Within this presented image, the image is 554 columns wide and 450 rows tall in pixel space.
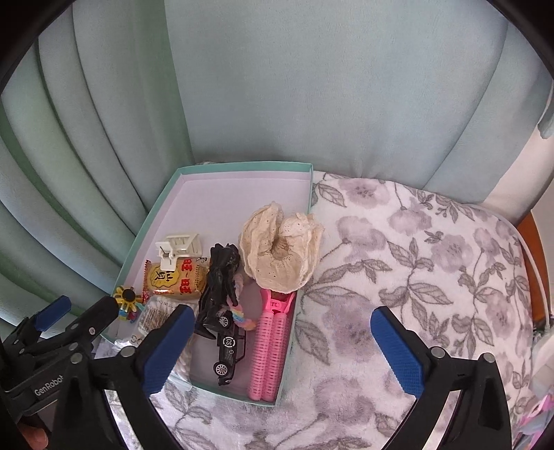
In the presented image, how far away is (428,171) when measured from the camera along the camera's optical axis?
242 millimetres

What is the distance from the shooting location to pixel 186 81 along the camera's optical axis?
204 millimetres

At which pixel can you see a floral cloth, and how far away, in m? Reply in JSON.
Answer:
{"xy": [415, 262], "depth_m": 0.219}

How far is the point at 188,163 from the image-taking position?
0.349 meters

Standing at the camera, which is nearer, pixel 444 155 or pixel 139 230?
pixel 444 155

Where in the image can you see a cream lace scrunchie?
(280, 249)

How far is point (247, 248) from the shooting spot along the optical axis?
19.5cm

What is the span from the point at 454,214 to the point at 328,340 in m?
0.265

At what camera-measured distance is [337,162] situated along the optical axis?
0.289 meters

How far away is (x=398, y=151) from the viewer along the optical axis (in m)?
0.235

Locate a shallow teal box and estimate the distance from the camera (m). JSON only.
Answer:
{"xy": [156, 208], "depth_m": 0.285}

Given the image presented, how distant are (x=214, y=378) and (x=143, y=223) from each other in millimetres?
228

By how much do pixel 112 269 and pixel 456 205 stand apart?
0.540 meters

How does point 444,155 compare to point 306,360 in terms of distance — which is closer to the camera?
point 306,360

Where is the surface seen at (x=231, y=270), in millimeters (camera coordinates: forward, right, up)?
(194, -46, -25)

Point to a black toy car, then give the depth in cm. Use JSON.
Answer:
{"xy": [230, 350], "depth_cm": 16.6}

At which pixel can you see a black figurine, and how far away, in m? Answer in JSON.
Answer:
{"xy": [219, 277], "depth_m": 0.194}

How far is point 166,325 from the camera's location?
81 mm

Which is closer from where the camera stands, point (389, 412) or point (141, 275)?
point (389, 412)

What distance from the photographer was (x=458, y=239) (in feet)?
0.735

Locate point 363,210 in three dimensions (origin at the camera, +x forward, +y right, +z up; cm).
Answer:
(26.8, 11.1, 4.4)

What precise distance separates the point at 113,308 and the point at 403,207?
34.8 cm
